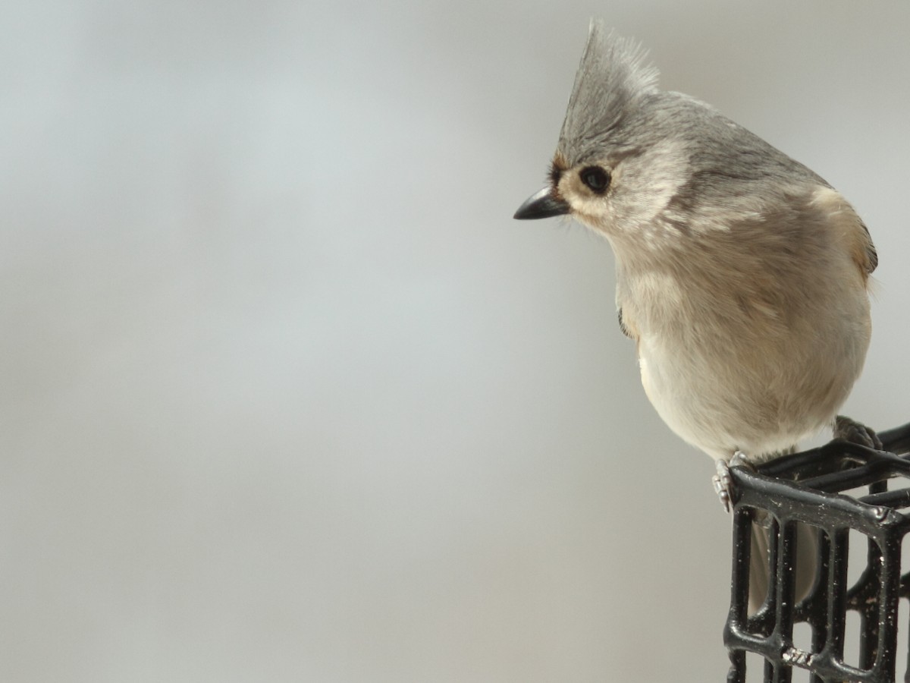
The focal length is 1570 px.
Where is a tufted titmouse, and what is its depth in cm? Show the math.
Position in the image: (715, 267)
Opposite edges: (592, 26), (811, 577)
Apparent span = sqrt((811 - 592)**2 + (577 - 26)**2) = 593 px
True span ~ 11.5 cm
Depth = focal length * true span / apparent span = 1570 * 11.5 / 593 = 30.4 cm
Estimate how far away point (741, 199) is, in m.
0.299
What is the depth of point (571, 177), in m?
0.316
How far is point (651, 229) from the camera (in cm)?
30.5
